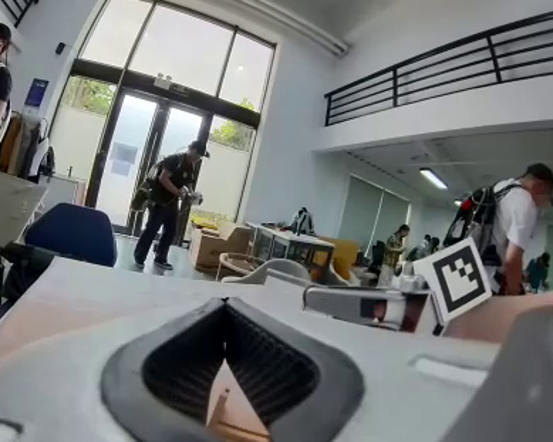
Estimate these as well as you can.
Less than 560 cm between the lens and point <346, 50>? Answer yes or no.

Yes.

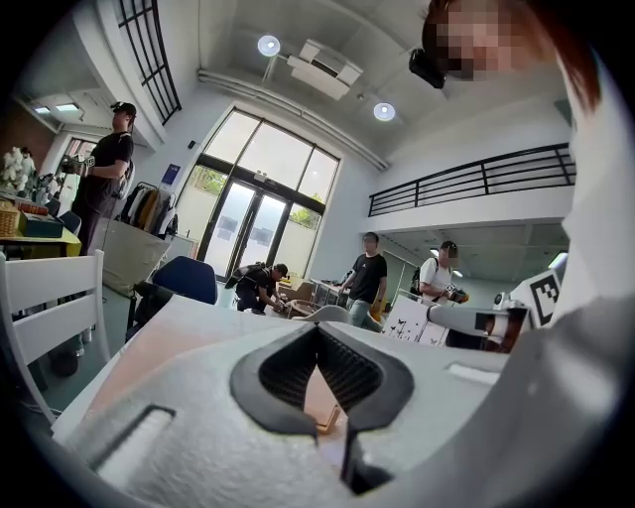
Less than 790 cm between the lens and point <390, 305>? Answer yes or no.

Yes.

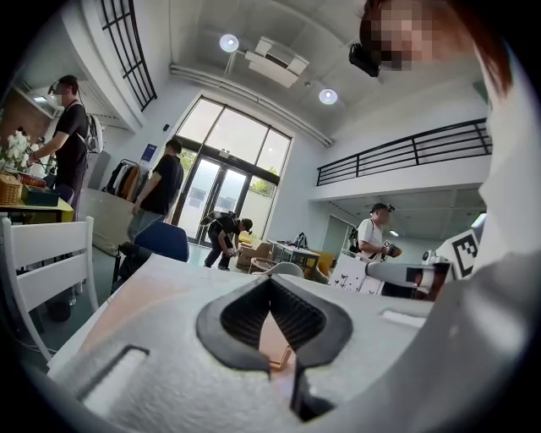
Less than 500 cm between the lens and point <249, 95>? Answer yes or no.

Yes.

